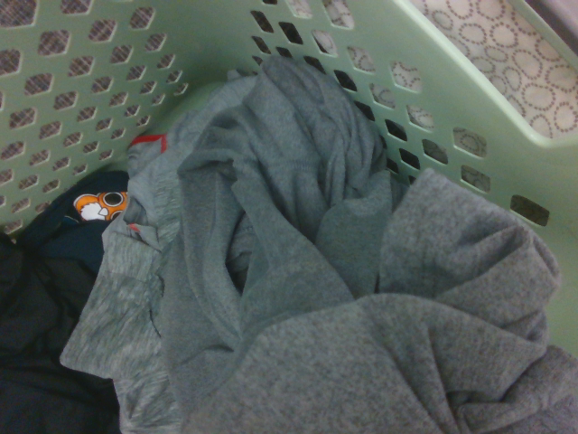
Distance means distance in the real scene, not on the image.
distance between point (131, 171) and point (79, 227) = 8 centimetres
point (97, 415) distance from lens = 53 centimetres
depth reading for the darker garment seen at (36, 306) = 52 centimetres
